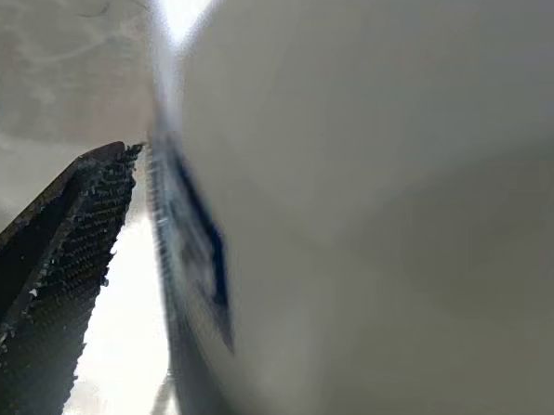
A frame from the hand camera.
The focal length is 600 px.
The z-distance from the camera to point (x=105, y=34) is 13.1 inches.
Comparing point (x=88, y=97) and point (x=99, y=380), the more distant object is point (x=88, y=97).
The camera sees point (x=102, y=386) at a depth of 9.9 inches.
The straight-line distance between point (x=88, y=97) and point (x=102, y=386) is 5.8 inches.
